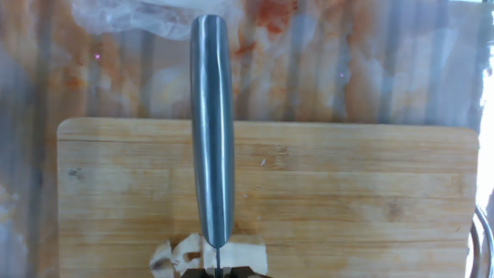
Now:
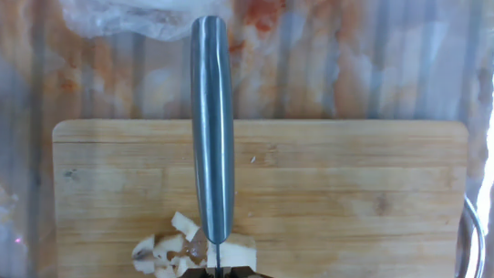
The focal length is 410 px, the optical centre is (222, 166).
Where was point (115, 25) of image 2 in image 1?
[125, 21]
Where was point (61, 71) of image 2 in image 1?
[68, 68]
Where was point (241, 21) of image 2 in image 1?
[252, 22]
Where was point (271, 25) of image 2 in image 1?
[282, 27]
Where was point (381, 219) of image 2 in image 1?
[392, 225]
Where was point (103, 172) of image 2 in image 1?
[109, 172]
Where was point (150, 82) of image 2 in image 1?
[159, 81]
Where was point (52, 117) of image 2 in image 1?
[56, 114]
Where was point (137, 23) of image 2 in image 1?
[146, 21]
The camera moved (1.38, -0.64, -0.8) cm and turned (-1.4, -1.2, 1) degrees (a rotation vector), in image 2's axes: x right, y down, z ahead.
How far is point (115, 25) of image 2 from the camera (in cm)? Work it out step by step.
Match in image 1: (125, 21)
Lens distortion: small
Corrected for the turn = (125, 21) rotated by (1.4, 1.2, -1) degrees = (131, 12)
Parallax in x = 131 - 115 = 16 px
Pixels from centre = 131 - 222 = -91 px
Depth = (focal length * move right - pixels from centre * move ahead) / parallax = (410 * 1.38 - (-91) * (-0.8)) / 16 = (565.8 - 72.8) / 16 = 493 / 16 = 30.8 cm
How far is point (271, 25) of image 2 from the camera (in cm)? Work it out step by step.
Match in image 1: (282, 27)
Lens distortion: small
Corrected for the turn = (282, 27) rotated by (1.4, 1.2, -1) degrees = (289, 14)
Parallax in x = 289 - 271 = 18 px
Pixels from centre = 289 - 222 = 67 px
Depth = (focal length * move right - pixels from centre * move ahead) / parallax = (410 * 1.38 - 67 * (-0.8)) / 18 = (565.8 - (-53.6)) / 18 = 619.4 / 18 = 34.4 cm
